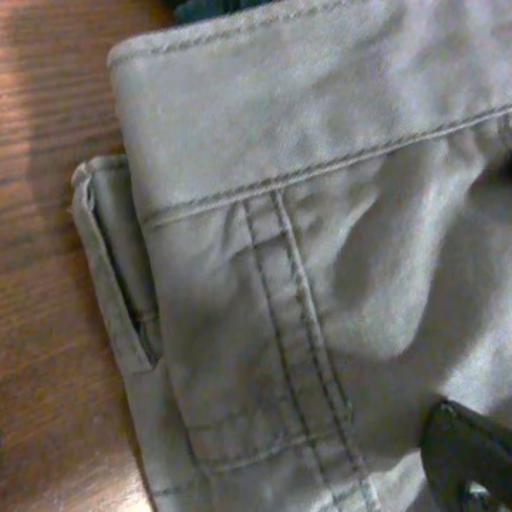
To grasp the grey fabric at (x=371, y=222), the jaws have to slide right.
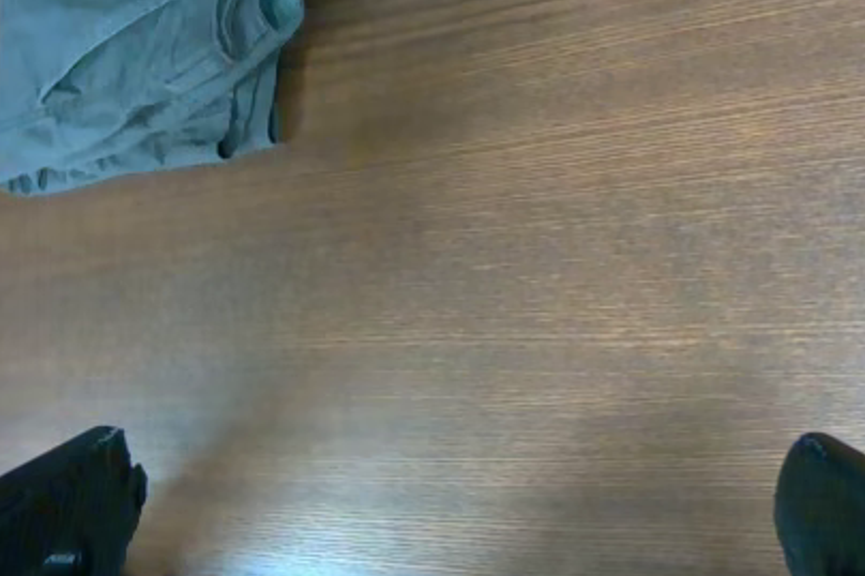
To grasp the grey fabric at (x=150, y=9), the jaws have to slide left.
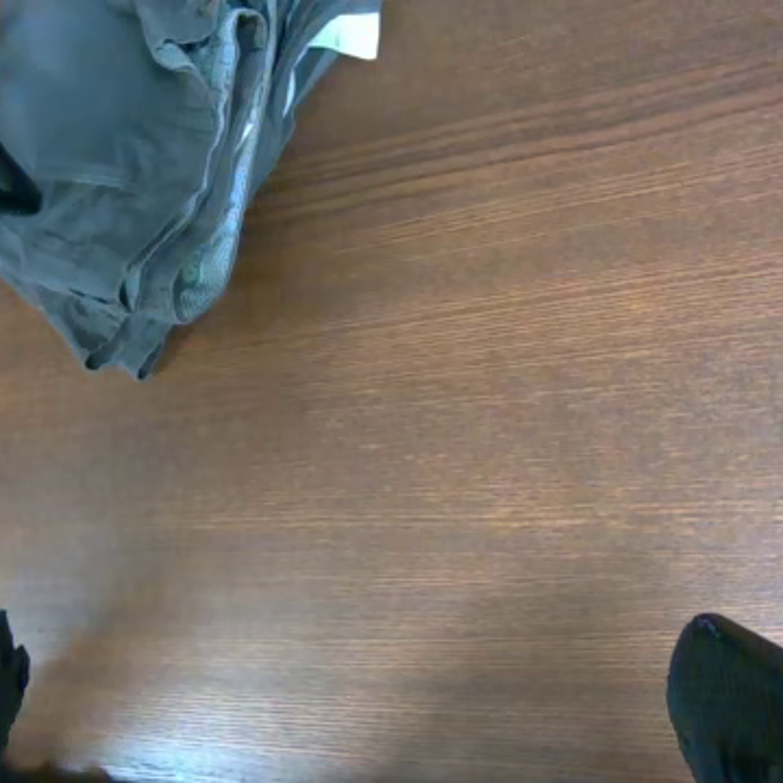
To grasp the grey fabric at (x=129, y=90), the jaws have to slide left.
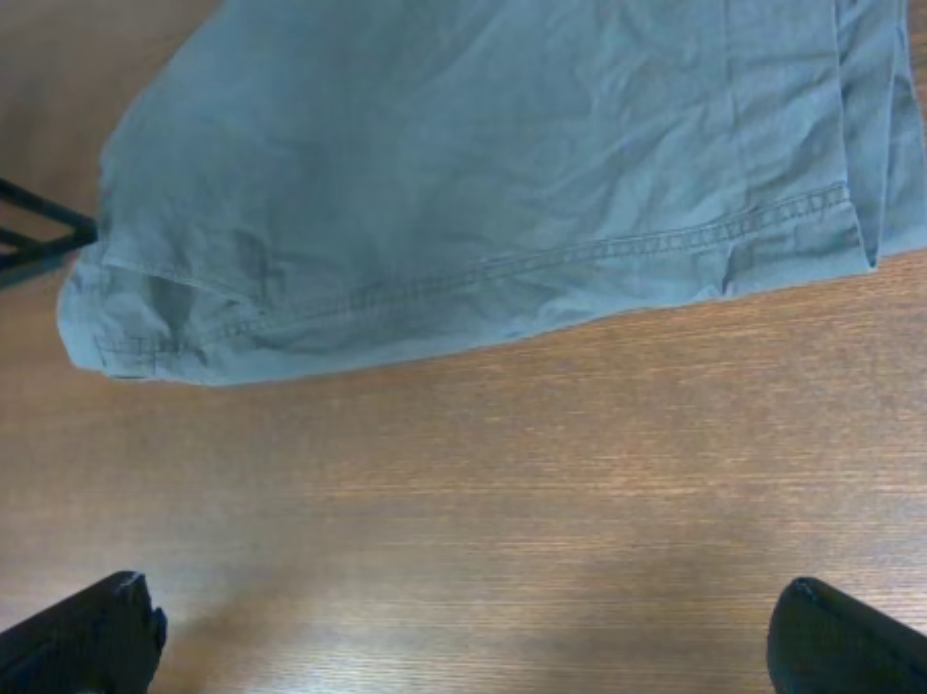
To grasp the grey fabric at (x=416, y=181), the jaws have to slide left.
